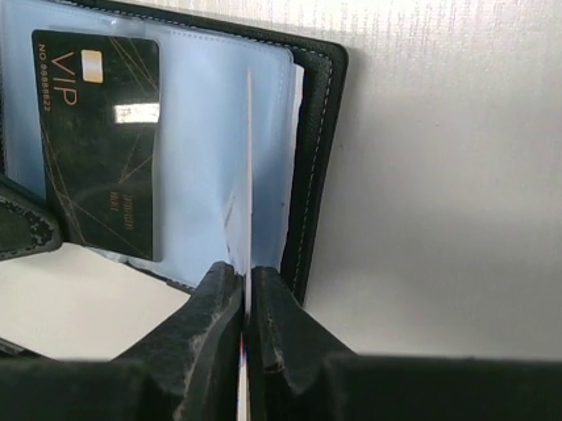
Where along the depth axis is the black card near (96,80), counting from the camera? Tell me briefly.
The black card near (96,80) appears at a camera distance of 7.5 in.
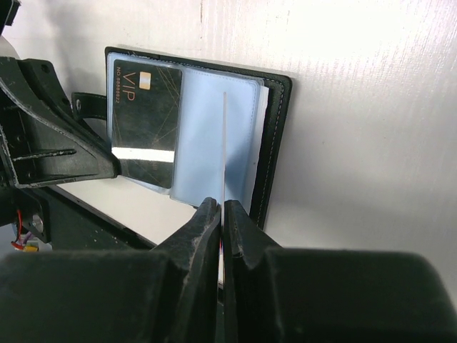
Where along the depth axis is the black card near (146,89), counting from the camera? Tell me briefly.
The black card near (146,89) appears at a camera distance of 7.6 in.
